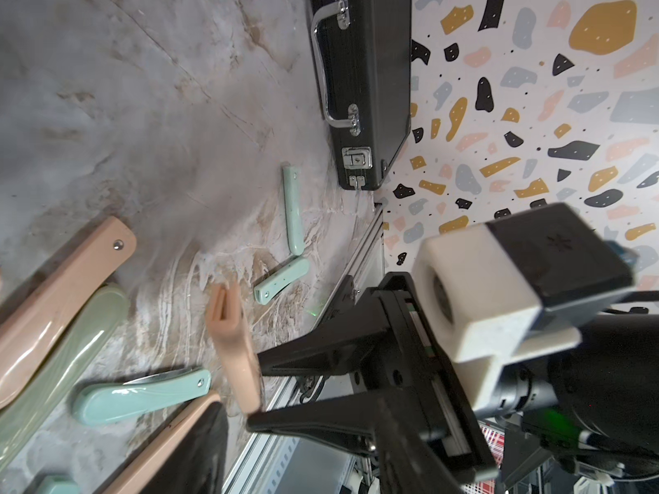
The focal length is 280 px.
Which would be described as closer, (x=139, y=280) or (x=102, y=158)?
(x=102, y=158)

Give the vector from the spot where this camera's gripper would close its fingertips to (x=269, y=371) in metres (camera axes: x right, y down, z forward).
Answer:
(-0.024, 0.011, 0.055)

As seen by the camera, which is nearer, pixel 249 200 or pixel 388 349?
pixel 388 349

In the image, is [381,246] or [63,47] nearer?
[63,47]

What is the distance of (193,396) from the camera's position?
207 mm

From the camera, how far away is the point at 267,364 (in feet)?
0.460

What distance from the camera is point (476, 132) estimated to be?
499 millimetres

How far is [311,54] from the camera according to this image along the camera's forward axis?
12.31 inches

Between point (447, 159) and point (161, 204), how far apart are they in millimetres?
503

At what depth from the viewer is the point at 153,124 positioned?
16.5 centimetres

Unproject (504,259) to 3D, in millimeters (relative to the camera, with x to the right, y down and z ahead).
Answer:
(50, 4, 86)

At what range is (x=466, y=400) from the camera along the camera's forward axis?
135 millimetres

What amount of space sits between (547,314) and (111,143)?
0.204 metres

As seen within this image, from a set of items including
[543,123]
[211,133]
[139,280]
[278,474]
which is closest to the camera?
[139,280]

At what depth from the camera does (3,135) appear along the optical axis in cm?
10.8

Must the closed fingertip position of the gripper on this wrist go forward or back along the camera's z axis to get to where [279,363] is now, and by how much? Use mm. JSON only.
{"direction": "forward", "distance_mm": 48}

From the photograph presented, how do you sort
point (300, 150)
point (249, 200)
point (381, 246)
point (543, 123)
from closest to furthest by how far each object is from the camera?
point (249, 200) < point (300, 150) < point (543, 123) < point (381, 246)

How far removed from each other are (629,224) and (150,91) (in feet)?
2.245

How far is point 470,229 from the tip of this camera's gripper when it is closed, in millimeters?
79

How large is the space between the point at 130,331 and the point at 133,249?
52 mm

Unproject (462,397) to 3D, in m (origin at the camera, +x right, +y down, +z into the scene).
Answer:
(0.062, 0.066, 0.136)

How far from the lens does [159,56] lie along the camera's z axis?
0.164 meters

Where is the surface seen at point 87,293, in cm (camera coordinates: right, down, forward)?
(-12.9, 2.3, 13.5)

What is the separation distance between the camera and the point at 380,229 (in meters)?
0.652

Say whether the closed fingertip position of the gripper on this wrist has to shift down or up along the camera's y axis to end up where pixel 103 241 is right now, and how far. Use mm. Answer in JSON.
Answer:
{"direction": "up", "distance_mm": 56}

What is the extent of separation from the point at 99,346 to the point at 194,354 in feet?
0.264
